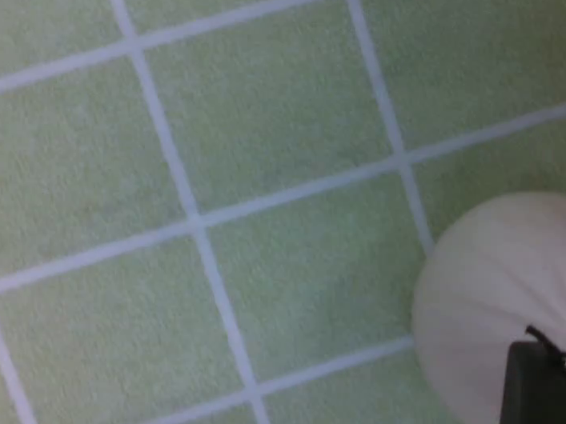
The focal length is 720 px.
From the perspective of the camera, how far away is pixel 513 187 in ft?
0.53

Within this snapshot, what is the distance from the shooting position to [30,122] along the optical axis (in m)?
0.16

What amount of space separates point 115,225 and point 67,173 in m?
0.01

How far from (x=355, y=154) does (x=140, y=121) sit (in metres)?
0.05

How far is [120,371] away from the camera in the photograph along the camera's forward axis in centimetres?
16.5

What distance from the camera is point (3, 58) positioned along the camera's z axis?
0.532 feet

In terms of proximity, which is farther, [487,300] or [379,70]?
[379,70]

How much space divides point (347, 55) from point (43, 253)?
7.9cm

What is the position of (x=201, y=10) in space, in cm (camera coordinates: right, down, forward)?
(-1.7, -4.4, 16.0)

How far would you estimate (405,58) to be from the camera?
0.16 m

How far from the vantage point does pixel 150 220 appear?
163 millimetres

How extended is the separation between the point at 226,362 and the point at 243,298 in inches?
0.59

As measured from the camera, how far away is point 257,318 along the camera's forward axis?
164mm

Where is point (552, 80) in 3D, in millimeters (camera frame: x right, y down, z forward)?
(61, -30, 159)

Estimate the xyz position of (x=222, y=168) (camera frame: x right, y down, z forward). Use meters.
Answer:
(-0.013, -0.010, 0.162)

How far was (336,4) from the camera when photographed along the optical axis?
0.522 ft

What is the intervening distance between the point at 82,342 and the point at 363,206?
0.225 feet

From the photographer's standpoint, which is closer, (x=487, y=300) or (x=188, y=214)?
(x=487, y=300)

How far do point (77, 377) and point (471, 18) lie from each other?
0.387 ft

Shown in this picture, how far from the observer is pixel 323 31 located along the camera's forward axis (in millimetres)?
160
